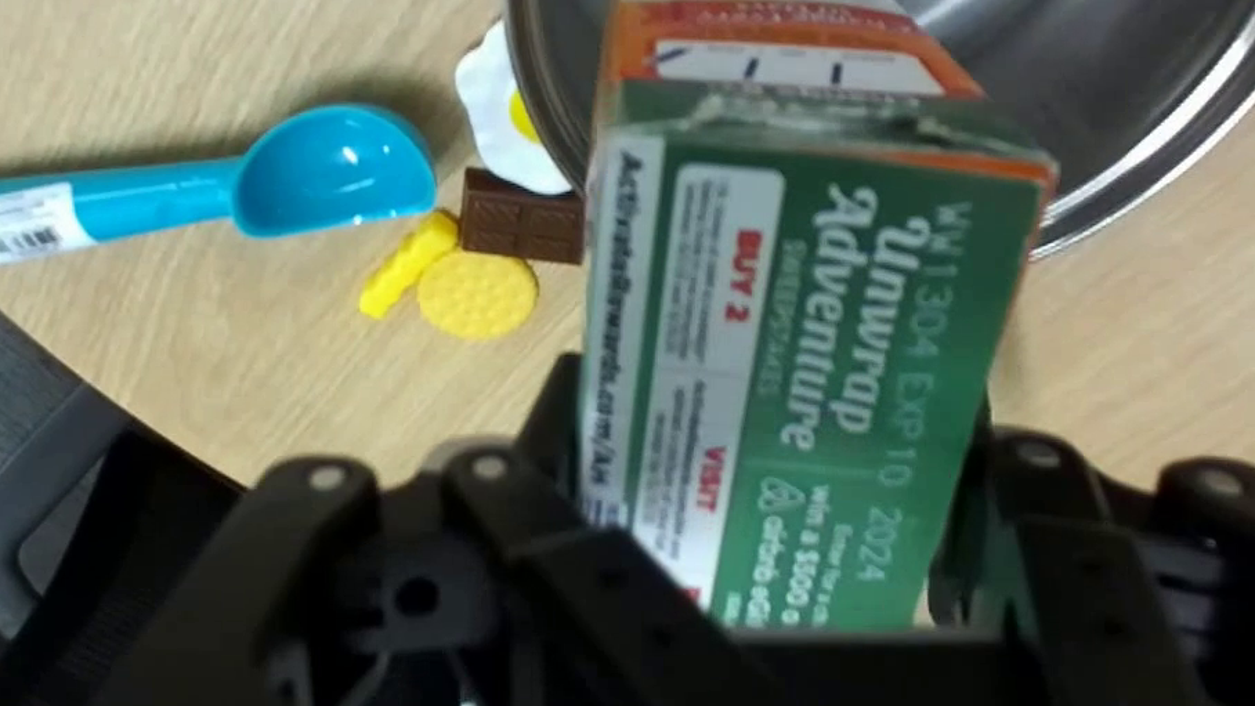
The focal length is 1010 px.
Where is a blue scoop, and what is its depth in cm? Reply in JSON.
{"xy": [201, 194], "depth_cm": 34.7}
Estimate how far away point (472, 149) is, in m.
0.367
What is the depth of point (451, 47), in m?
0.339
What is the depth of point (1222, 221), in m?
0.375
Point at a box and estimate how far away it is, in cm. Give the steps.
Position in the image: (806, 347)
Opposite edges: (589, 273), (1006, 313)
Apparent size = sqrt((1006 - 589)^2 + (313 - 273)^2) = 419 px
Physical size: about 4.8 cm
Depth = focal length * physical size / apparent size = 1010 * 4.8 / 419 = 11.6 cm
